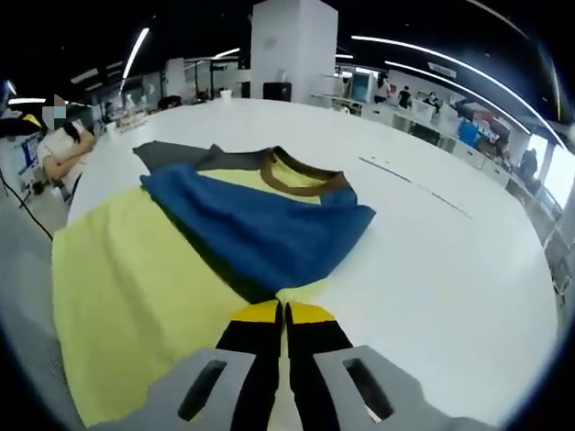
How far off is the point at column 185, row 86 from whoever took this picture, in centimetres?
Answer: Its depth is about 438.3 cm.
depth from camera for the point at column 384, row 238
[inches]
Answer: That's 8.0 in.
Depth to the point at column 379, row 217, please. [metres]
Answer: I'd estimate 0.234 m.
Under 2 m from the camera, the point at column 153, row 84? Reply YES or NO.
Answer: NO
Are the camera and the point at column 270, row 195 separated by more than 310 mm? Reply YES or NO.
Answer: NO
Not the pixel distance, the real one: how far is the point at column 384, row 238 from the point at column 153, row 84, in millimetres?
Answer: That's roughly 6635 mm.
